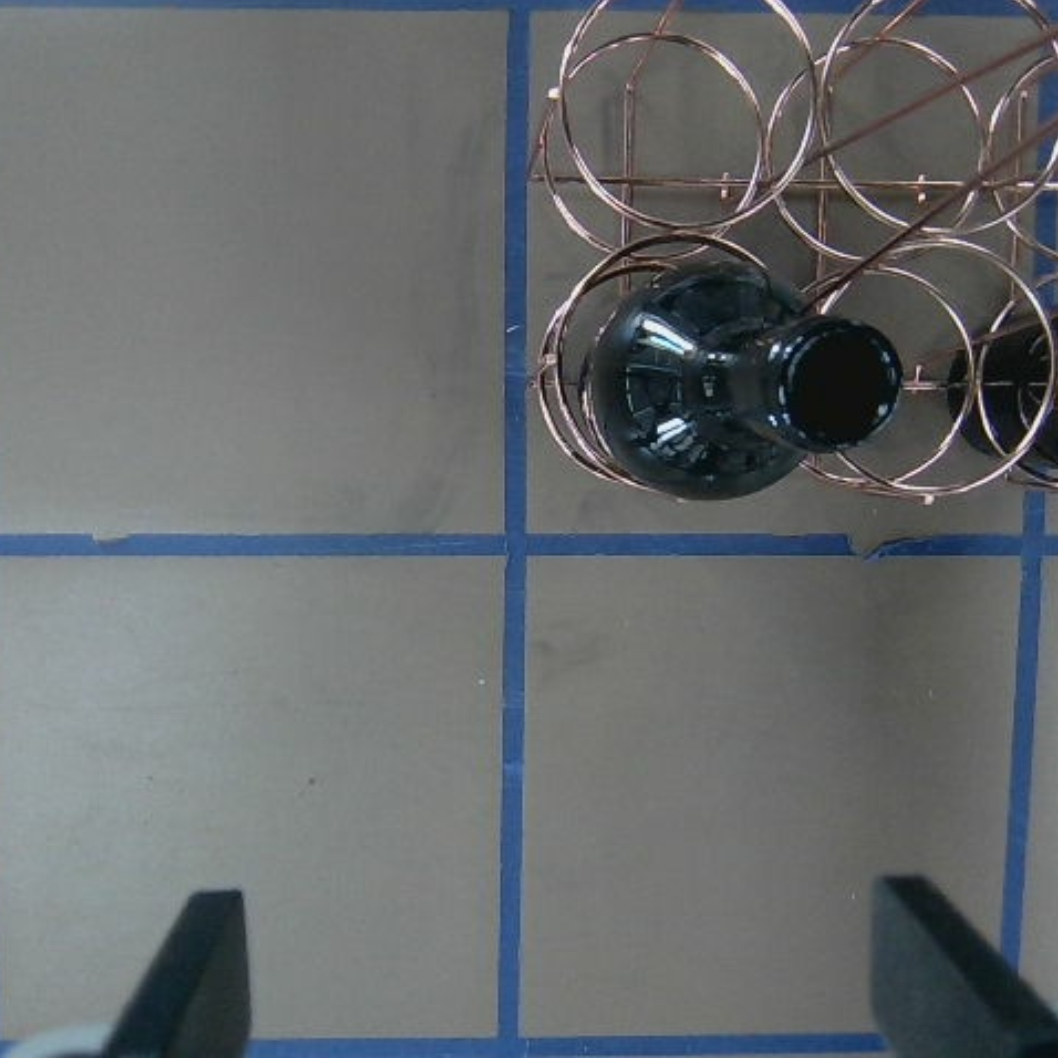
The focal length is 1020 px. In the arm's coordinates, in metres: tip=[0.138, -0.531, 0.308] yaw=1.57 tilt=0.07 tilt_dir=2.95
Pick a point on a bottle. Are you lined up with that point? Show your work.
Bottle: pixel (716, 377)
Going straight down, the gripper lands at: (497, 636)
Gap right in the picture ≈ 0.053 m
Gap up in the picture ≈ 0.094 m
Picture right, in the arm's axes = (cos(yaw), sin(yaw)) = (cos(1.57), sin(1.57)) = (0.001, 1.000)
Picture up, in the arm's axes = (-sin(yaw), cos(yaw)) = (-1.000, 0.001)
Move = gap right · picture right + gap up · picture up = 0.053 · (0.001, 1.000) + 0.094 · (-1.000, 0.001) = (-0.094, 0.053) m
Goal = tip + move = (0.138, -0.531) + (-0.094, 0.053) = (0.044, -0.478) m
Length of the move = √((-0.094)² + 0.053²) = 0.108 m
Lined up (within 0.02 m)? 0.108 ≥ 0.02, so no
